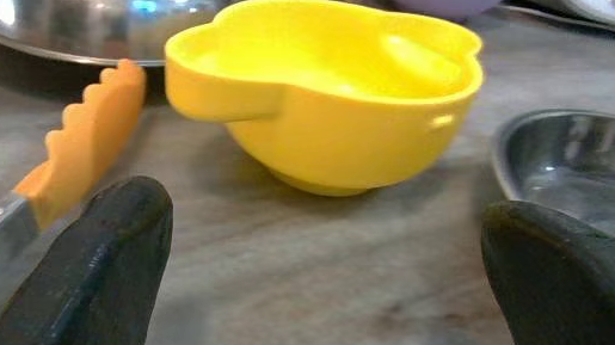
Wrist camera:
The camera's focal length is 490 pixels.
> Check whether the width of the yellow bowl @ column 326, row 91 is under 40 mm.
no
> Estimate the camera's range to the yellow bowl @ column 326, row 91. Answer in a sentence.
Looking through the camera, the yellow bowl @ column 326, row 91 is about 152 mm away.
